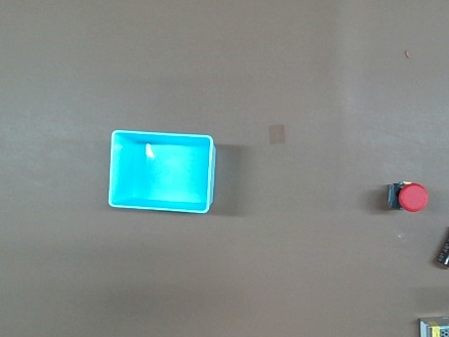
Q1. How wide does the hand have to open to take the red button? In centimetres, please.
A1. 3.8

